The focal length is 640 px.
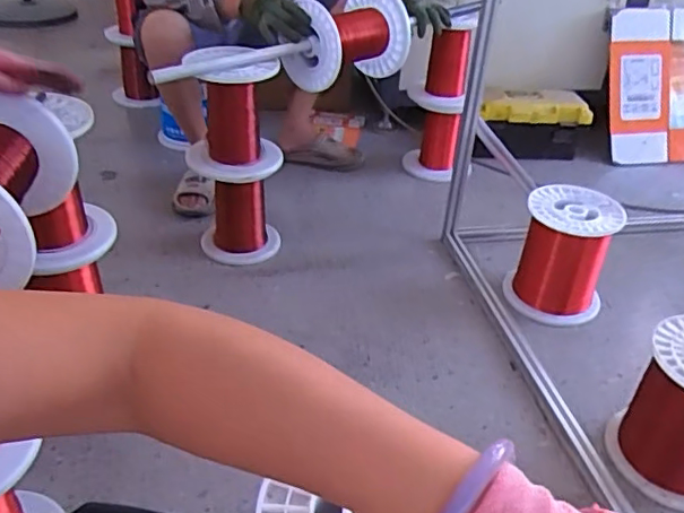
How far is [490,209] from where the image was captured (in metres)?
1.990

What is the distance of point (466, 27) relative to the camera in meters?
1.618

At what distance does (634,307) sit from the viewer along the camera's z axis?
1.412 metres

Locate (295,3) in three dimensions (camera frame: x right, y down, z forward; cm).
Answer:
(-9.9, -53.8, 135.3)

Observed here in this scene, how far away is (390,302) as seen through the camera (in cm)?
143.8

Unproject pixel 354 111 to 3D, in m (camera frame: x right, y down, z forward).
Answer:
(0.042, -0.489, 2.140)

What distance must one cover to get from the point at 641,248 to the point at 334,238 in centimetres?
78.0

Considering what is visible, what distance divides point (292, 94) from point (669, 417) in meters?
1.585

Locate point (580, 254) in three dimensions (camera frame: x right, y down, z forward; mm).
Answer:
(475, -3, 1266)

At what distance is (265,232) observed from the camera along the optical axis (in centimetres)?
152.9

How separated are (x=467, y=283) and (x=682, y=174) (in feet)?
3.356

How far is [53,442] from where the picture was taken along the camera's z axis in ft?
3.365

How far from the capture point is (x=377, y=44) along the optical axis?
1.478m

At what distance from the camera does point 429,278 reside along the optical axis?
1461 mm

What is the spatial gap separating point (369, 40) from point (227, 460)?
1.298 m

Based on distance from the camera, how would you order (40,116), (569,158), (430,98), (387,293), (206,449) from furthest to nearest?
(569,158) > (430,98) > (387,293) > (40,116) > (206,449)

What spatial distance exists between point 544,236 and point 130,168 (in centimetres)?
119.7

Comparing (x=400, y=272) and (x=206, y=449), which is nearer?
(x=206, y=449)

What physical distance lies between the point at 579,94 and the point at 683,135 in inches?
13.98

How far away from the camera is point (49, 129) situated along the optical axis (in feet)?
2.852

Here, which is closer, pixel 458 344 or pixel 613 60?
pixel 458 344

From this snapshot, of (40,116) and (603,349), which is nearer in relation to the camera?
(40,116)

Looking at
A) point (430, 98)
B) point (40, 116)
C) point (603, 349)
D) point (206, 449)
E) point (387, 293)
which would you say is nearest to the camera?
point (206, 449)
